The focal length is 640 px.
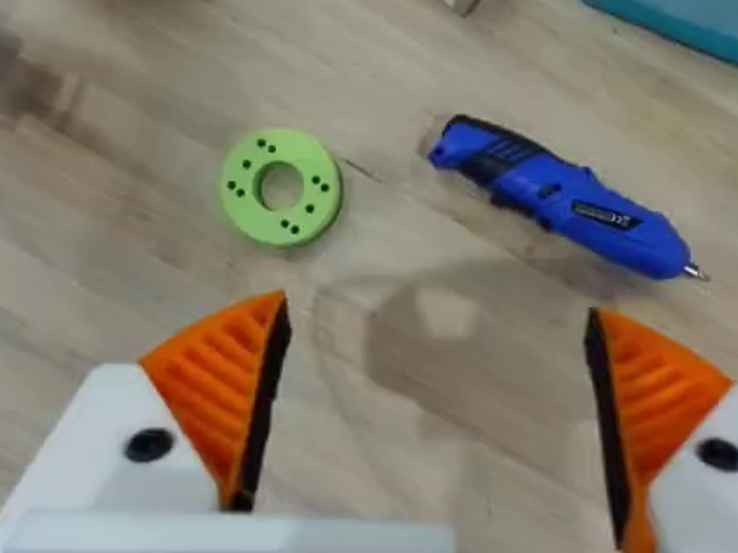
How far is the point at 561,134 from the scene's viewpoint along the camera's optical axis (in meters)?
0.492

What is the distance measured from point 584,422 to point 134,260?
370 mm

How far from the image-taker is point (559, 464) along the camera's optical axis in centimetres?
49.1

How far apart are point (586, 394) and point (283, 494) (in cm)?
24.7

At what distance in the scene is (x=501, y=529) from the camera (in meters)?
0.493

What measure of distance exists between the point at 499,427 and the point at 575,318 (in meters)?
0.103

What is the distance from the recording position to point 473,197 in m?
0.495

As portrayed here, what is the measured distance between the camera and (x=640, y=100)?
48.8cm

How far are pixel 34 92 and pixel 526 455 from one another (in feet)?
1.552

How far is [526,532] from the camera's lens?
1.614 feet

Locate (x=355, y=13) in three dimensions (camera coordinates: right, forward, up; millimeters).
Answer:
(-10, 502, 205)

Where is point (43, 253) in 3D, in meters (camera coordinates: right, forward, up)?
(-0.249, 0.514, 0.018)

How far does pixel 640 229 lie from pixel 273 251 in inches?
10.76

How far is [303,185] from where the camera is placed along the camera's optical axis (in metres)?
0.484

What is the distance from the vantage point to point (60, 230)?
0.513 meters

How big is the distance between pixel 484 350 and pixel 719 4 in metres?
0.303

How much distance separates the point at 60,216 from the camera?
1.684ft

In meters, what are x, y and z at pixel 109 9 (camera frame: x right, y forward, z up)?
(-0.199, 0.513, 0.207)
